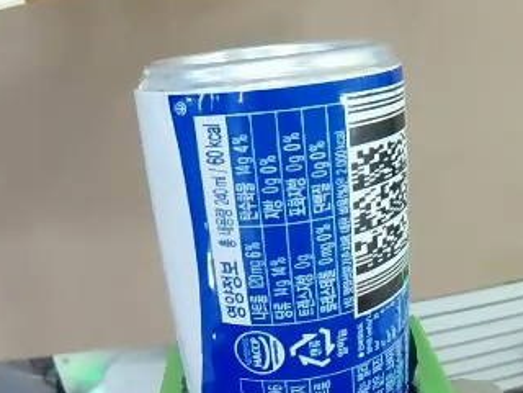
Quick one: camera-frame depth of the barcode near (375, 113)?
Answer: 100mm
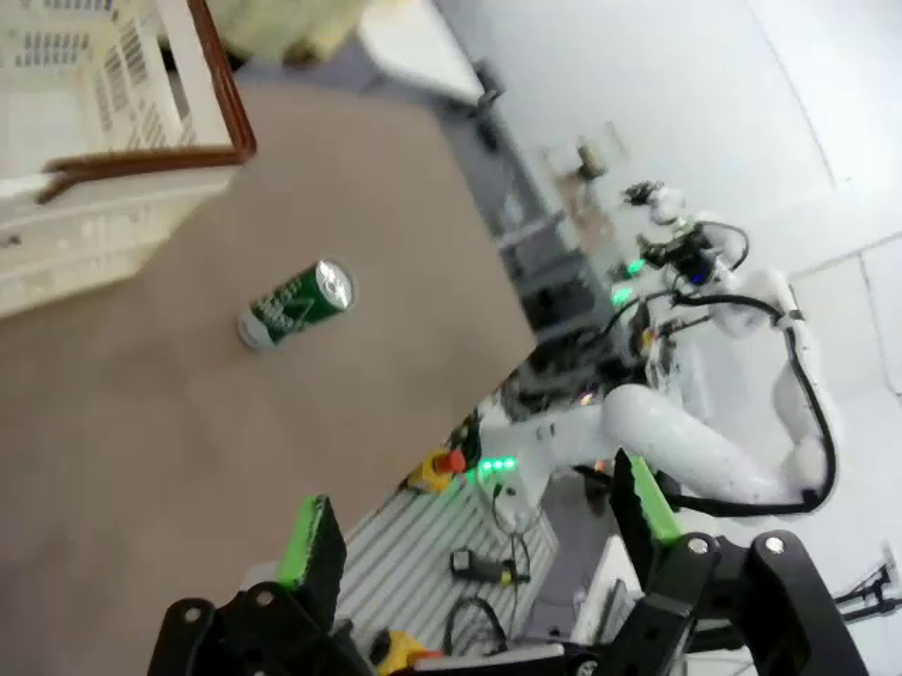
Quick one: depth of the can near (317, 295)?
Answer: 443mm
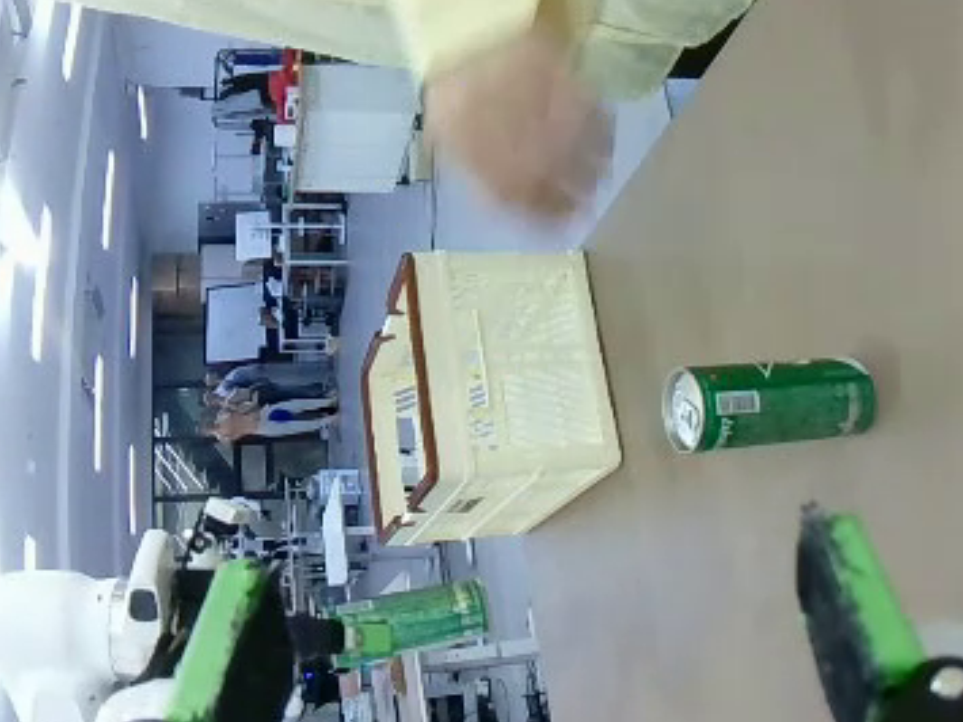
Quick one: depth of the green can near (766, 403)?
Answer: 573mm
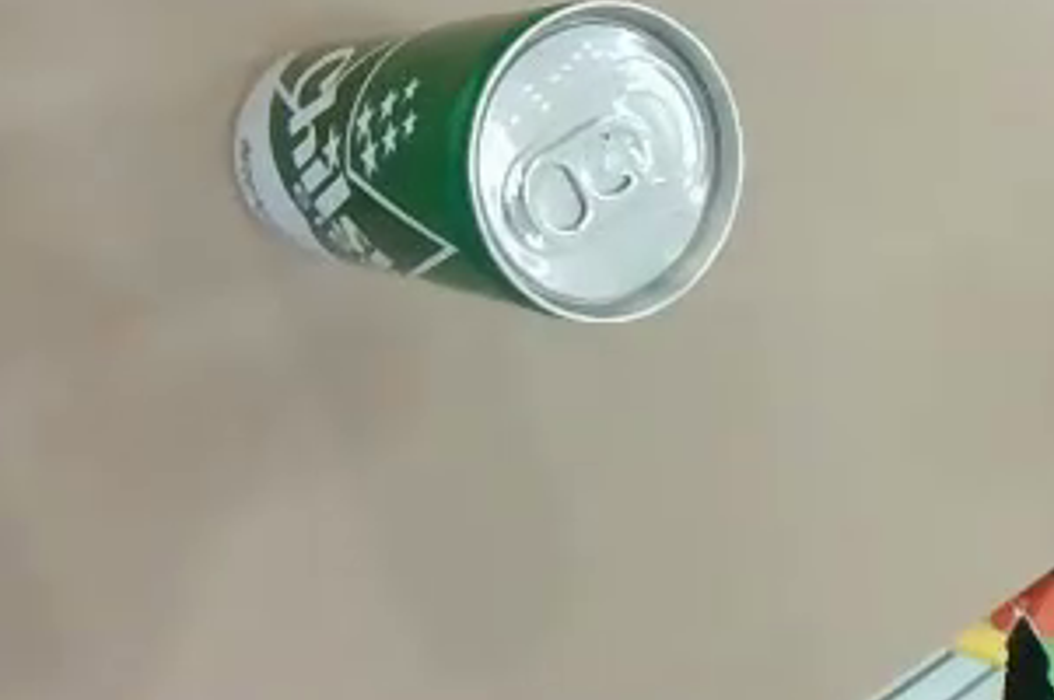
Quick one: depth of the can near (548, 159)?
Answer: 198mm
